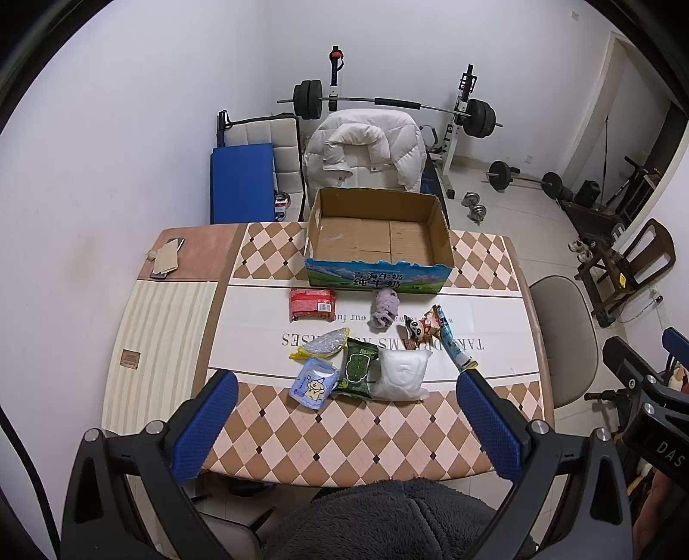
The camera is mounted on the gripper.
<question>The light-blue pouch near (314, 383) vs pixel (254, 87): is the first one farther from the camera?
A) No B) Yes</question>
<answer>A</answer>
<question>Is the table near (344, 439) or the cartoon snack bag near (426, 328) the nearer one?
A) the table B) the cartoon snack bag</question>
<answer>A</answer>
<question>So how far away from us is the lilac rolled cloth near (385, 309) in this picture?
A) 345 millimeters B) 914 millimeters C) 1487 millimeters D) 562 millimeters</question>
<answer>D</answer>
<question>Depth reading at the empty cardboard box near (377, 234)?
A) 719 millimeters B) 463 millimeters</question>
<answer>A</answer>
